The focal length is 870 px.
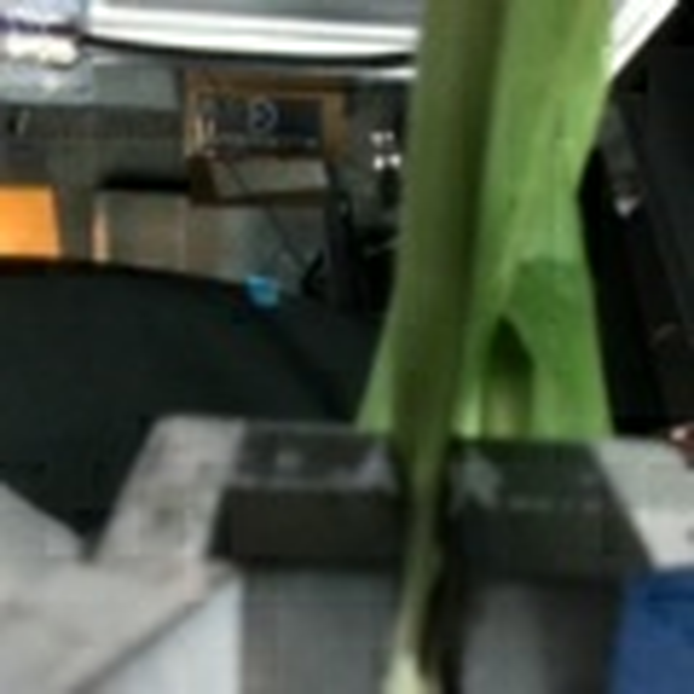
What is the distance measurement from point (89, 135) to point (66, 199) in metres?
0.219

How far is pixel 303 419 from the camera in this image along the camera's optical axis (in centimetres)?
103.5

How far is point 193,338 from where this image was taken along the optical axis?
3.437 ft

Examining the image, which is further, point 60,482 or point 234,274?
point 234,274

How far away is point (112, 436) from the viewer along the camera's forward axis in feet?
3.253

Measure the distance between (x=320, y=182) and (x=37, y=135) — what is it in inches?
28.08

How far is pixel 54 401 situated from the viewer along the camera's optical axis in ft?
3.267

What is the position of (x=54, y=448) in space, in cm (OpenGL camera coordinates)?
(-35.6, -8.2, -98.1)

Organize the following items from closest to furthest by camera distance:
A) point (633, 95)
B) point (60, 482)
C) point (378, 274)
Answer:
point (633, 95)
point (60, 482)
point (378, 274)

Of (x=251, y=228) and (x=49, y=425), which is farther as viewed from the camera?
(x=251, y=228)

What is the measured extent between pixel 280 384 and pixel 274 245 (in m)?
1.246

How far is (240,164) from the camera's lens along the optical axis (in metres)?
1.561

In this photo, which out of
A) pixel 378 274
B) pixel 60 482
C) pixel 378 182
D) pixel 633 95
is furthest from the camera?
pixel 378 182

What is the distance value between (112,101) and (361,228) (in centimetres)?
77.0

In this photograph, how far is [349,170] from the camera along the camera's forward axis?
6.863ft

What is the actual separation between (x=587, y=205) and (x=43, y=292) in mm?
1042

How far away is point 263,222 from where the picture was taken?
2.175m

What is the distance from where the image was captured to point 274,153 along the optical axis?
1539mm

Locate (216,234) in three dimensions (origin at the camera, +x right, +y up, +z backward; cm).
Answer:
(-39.3, 34.8, -217.7)

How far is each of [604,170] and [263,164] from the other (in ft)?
2.166

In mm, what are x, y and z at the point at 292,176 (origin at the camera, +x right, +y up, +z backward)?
(-152, 363, -1608)

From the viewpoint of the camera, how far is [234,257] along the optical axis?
223.7 cm

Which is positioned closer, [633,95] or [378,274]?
[633,95]
